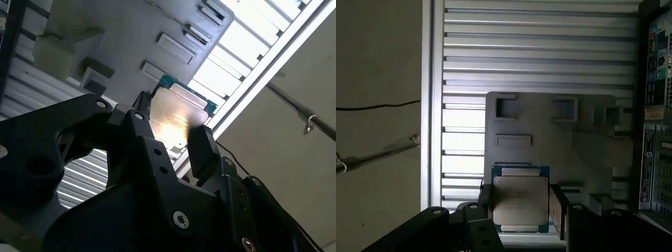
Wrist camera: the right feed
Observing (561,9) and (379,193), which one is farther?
(379,193)

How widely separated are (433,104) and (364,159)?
0.291 metres

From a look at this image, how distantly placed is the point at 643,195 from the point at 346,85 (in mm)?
1433

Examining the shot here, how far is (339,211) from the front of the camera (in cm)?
119.9

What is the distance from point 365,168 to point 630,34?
4.516ft

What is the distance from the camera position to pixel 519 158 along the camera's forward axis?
1.136 feet

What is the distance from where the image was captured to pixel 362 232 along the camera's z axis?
1.208m

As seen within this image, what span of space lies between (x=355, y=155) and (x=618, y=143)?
138.3 centimetres

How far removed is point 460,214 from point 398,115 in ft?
3.977

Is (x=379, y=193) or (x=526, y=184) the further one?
(x=379, y=193)

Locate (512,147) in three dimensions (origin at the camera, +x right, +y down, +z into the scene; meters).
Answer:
(0.013, 0.032, 0.344)

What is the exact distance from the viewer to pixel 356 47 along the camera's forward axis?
115.1cm

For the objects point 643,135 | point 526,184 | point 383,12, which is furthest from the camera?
point 383,12

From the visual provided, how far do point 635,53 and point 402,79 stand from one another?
3.766 ft

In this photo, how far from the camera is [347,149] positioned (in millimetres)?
1179

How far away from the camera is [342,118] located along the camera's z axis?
1169mm

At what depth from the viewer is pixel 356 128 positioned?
117.3 centimetres

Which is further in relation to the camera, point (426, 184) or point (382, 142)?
point (382, 142)

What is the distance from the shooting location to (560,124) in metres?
0.344

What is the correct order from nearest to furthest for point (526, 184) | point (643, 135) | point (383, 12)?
point (526, 184)
point (643, 135)
point (383, 12)

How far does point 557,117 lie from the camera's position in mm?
344

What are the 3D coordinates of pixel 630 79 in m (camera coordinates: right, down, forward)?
(0.213, -0.083, 0.347)

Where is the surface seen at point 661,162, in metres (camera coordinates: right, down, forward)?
(0.243, 0.052, 0.318)
